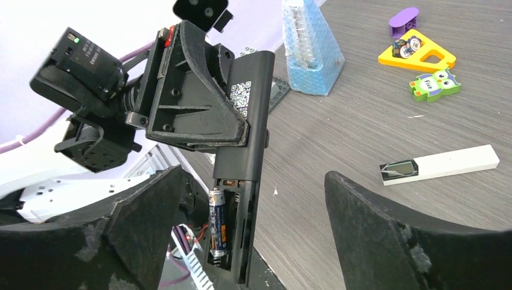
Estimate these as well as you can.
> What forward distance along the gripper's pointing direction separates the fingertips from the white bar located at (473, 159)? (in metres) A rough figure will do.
0.14 meters
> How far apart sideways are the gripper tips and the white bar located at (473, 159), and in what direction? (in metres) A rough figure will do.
right: 0.31 meters
